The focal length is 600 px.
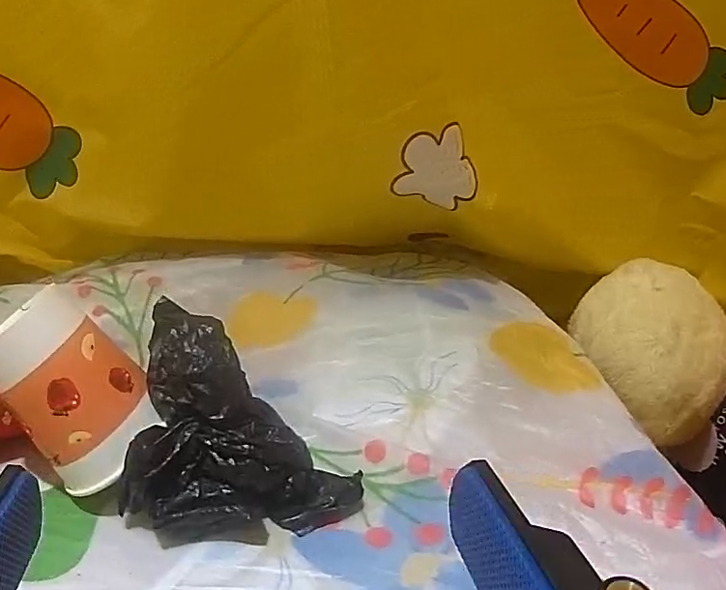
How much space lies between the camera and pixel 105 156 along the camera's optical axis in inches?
16.52

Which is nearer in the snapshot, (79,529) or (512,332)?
(79,529)

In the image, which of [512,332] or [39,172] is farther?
[39,172]

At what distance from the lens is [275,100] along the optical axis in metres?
0.368

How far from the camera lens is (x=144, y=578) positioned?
213 mm

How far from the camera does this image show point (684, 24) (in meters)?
0.429

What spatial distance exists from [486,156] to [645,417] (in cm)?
21.7

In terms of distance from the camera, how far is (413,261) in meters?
0.469

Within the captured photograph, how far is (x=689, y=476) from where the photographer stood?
46.7 centimetres

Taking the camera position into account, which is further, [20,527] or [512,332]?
[512,332]

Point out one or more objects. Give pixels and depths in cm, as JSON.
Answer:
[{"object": "cream plush ball", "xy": [652, 346], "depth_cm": 38.7}, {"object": "orange cup", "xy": [73, 399], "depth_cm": 22.5}, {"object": "black bag", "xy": [223, 438], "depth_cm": 23.9}]

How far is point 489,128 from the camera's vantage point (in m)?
0.411

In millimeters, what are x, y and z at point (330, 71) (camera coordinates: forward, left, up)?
(351, 16, 138)

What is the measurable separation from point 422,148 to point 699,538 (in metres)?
0.281

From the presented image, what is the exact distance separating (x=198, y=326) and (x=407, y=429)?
12.1cm

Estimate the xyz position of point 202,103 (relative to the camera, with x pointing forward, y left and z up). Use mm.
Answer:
(374, 103, 129)

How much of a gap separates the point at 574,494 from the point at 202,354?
189 millimetres

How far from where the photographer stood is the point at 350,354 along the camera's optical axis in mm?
360
